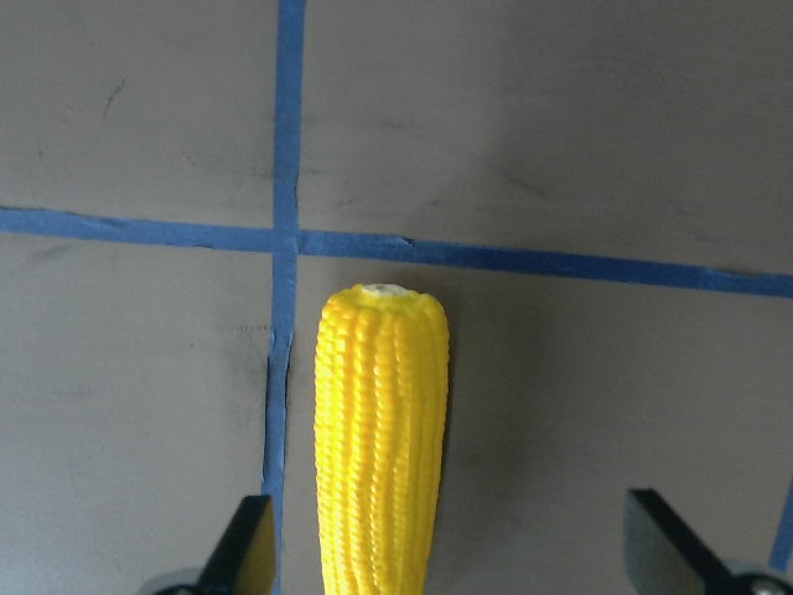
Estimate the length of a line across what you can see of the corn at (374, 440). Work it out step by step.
True span ≈ 4.9 cm
Endpoints: (316, 440), (441, 440)
Span in the image = 441 - 316 = 125 px
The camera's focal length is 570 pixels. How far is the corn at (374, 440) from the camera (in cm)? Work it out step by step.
Distance from the camera = focal length * true span / span in the image = 570 * 4.9 / 125 = 22.3 cm
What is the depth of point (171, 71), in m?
0.221
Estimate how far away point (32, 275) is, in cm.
24.1
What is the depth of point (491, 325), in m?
0.243
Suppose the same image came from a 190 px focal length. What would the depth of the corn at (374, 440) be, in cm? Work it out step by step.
Distance from the camera = focal length * true span / span in the image = 190 * 4.9 / 125 = 7.4 cm
